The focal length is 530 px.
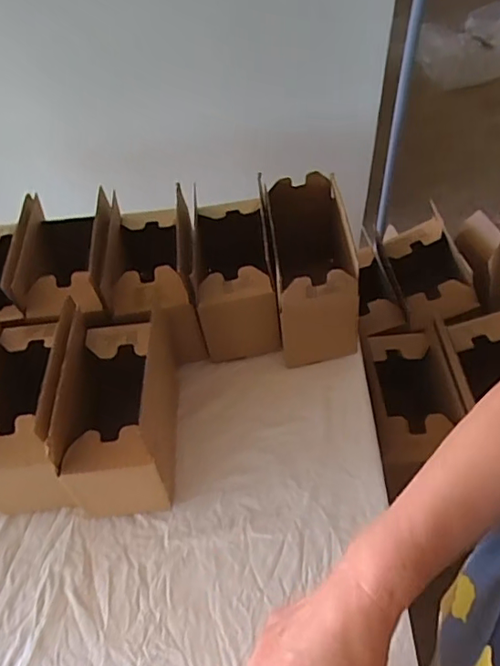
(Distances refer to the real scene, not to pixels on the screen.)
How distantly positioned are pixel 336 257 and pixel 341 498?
0.408 m

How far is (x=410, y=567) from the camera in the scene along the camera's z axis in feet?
1.071

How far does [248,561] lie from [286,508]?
7.7 centimetres

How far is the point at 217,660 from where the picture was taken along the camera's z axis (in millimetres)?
555

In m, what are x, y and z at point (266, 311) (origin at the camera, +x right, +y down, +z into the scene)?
(0.023, -0.029, 0.727)

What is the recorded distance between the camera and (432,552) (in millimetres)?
331

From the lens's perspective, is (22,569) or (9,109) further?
(9,109)

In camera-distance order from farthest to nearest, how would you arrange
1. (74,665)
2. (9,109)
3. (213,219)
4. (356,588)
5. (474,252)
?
(474,252) > (9,109) > (213,219) > (74,665) > (356,588)

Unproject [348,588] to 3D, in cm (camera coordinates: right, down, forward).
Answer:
(6.1, 15.9, 33.0)

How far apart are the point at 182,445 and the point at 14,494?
0.215 meters

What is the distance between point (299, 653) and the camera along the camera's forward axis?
319 mm

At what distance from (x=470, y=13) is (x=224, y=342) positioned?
195.9cm

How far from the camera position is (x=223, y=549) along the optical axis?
2.056 ft

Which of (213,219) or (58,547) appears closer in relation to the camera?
(58,547)

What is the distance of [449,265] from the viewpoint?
1.068 meters

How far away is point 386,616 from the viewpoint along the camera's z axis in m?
0.319

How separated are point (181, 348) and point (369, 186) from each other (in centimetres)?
50.9

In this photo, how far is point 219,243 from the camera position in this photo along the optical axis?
0.802 metres

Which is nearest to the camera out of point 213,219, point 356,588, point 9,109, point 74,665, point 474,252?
point 356,588

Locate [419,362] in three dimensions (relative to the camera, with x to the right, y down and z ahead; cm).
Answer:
(26.9, 4.7, 84.8)

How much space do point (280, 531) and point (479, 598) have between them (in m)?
0.294

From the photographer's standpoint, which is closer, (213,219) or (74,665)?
(74,665)

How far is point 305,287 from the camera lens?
0.647 metres
